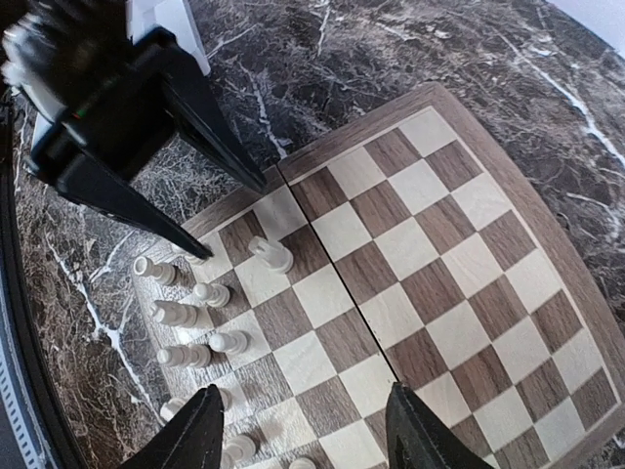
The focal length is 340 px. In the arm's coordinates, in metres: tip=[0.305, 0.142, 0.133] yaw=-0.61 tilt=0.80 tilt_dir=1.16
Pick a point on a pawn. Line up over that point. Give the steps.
Pawn: at (271, 253)
Where the gripper would land: (339, 377)
Offset right in the image ≈ -0.039 m
Offset up in the image ≈ 0.075 m
Image right, in the arm's axes = (cos(yaw), sin(yaw)) = (cos(-0.61), sin(-0.61)) = (0.820, -0.573)
Image up, in the arm's axes = (-sin(yaw), cos(yaw)) = (0.573, 0.820)
Move = offset right * image right + offset up * image up = -0.039 * (0.820, -0.573) + 0.075 * (0.573, 0.820) = (0.011, 0.084) m
Target = tip + move = (0.305, 0.142) + (0.011, 0.084) = (0.316, 0.226) m
Length of the move = sqrt(0.011^2 + 0.084^2) = 0.085 m
Already lined up (within 0.02 m)? 0.085 >= 0.02, so no
